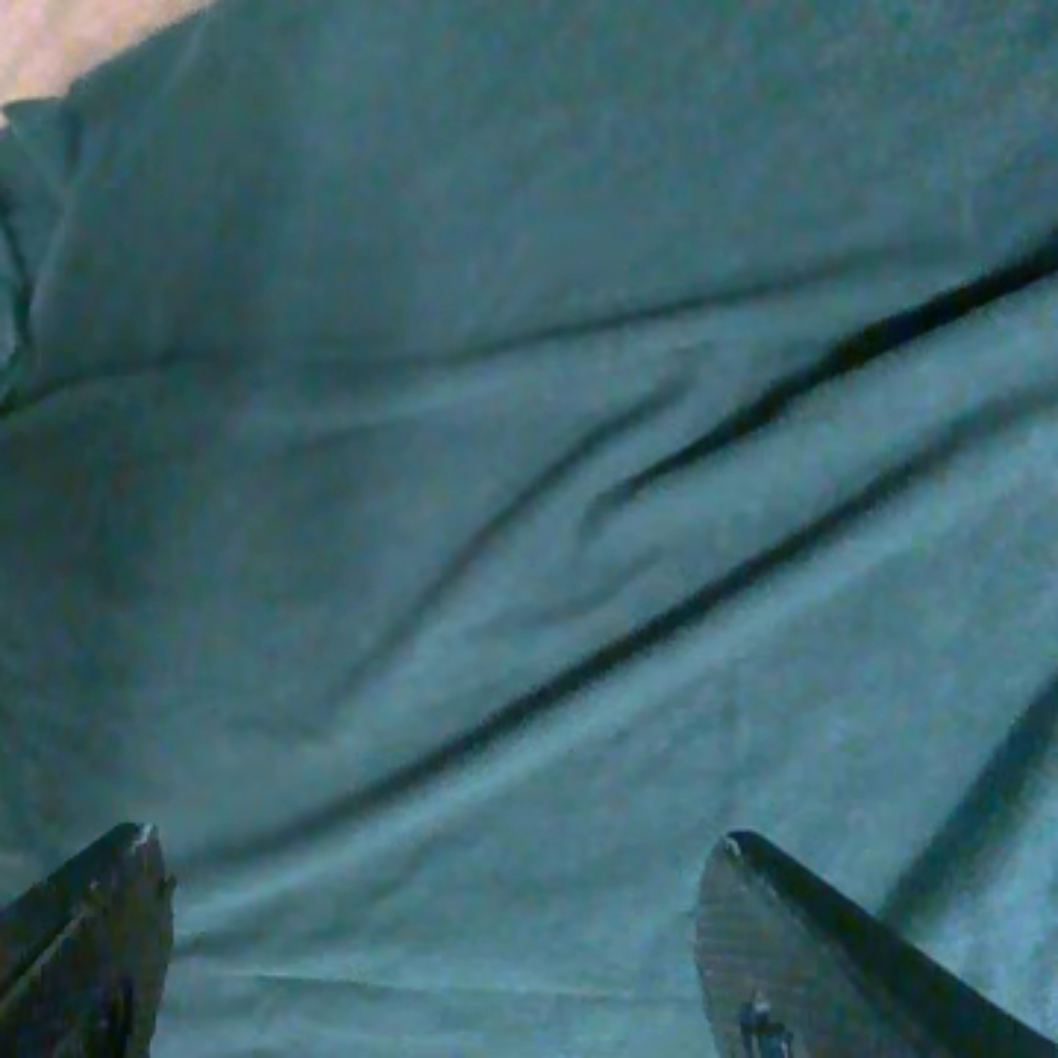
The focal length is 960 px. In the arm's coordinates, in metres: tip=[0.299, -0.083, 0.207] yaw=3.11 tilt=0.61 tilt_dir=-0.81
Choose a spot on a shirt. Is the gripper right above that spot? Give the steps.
Shirt: at (527, 504)
Where the gripper would land: (756, 633)
Offset right in the picture ≈ -0.075 m
Offset up in the picture ≈ 0.039 m
Picture right, in the arm's axes = (cos(yaw), sin(yaw)) = (cos(3.11), sin(3.11)) = (-1.000, 0.032)
Picture up, in the arm's axes = (-sin(yaw), cos(yaw)) = (-0.032, -1.000)
Move = offset right × picture right + offset up × picture up = -0.075 × (-1.000, 0.032) + 0.039 × (-0.032, -1.000) = (0.074, -0.041) m
Target = tip + move = (0.299, -0.083) + (0.074, -0.041) = (0.373, -0.124) m
Distance to move = √(0.074² + (-0.041)²) = 0.085 m
Lined up (within 0.02 m)? 0.085 ≥ 0.02, so no
